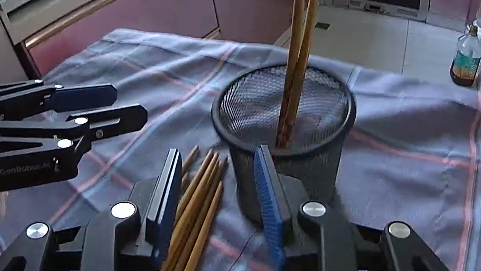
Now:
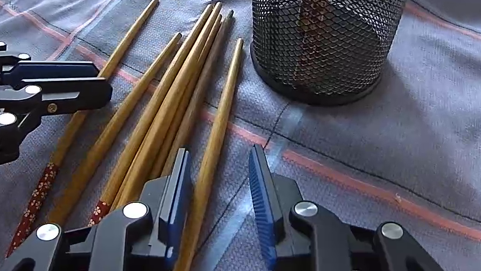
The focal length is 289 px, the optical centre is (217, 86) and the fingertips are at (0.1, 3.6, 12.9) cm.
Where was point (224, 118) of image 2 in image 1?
[206, 230]
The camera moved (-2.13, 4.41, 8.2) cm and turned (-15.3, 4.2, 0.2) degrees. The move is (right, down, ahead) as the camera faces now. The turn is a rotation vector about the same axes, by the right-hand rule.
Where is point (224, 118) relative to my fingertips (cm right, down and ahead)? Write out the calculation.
In image 1: (206, 230)
Lens distortion: too large to triangulate
Estimated depth ≈ 13.9 cm
Right of the camera = (x − centre x) × depth ÷ focal length = (224 − 217) × 13.9 ÷ 289 = 0.3 cm
Down from the camera = (y − centre y) × depth ÷ focal length = (118 − 86) × 13.9 ÷ 289 = 1.5 cm
From the fingertips = (right, down, depth) − fingertips = (0.3, 1.5, 13.9) − (0.1, 3.6, 12.9) = (0.2, -2.1, 1.0) cm
Between the fingers? maybe
